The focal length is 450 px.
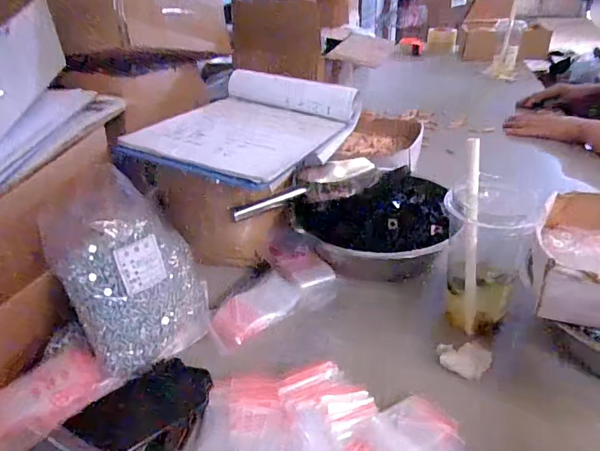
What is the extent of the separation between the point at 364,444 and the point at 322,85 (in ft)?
1.710

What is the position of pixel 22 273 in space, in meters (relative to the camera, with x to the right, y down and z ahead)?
(-0.272, 0.047, 0.441)

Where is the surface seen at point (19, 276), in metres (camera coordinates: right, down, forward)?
(-0.275, 0.050, 0.441)

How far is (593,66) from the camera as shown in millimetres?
1465

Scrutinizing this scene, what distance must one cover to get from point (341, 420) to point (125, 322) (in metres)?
0.231

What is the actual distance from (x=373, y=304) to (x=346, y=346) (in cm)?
7.4

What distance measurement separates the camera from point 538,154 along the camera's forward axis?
0.944 metres

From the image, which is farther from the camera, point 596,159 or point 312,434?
point 596,159

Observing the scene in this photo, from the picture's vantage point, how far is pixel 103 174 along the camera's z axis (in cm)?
51.2

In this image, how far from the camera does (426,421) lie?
413 millimetres

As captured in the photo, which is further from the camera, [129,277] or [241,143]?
[241,143]

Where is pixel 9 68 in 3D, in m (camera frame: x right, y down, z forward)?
(-0.302, -0.163, 0.468)

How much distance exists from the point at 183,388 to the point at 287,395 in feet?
0.345

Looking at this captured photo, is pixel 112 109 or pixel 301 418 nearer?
pixel 301 418

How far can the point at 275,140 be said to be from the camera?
2.045 ft

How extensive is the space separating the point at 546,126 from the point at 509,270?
2.044 ft

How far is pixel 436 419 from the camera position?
0.413 m

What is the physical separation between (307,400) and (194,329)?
0.176 m

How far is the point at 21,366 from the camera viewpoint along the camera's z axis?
0.453m

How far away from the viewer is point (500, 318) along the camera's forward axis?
0.482 m

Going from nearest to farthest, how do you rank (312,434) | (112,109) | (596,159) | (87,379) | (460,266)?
(312,434) → (87,379) → (460,266) → (112,109) → (596,159)

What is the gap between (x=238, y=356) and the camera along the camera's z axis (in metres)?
0.481

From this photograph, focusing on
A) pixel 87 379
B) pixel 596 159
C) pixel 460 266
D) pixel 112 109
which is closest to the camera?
pixel 87 379
